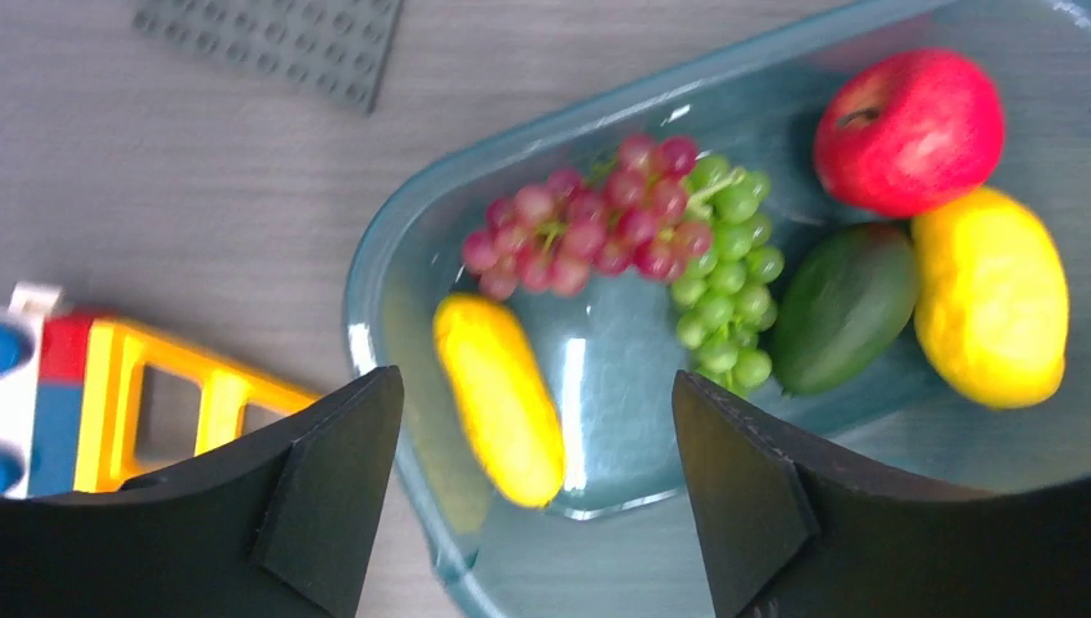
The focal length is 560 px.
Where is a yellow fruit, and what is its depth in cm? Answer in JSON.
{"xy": [483, 346], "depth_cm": 27.5}
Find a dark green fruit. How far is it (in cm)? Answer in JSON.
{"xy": [853, 289], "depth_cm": 26.9}
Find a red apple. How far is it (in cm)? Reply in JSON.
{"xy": [911, 128], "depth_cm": 24.3}
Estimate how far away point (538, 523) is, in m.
0.339
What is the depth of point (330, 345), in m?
0.320
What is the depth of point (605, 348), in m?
0.325
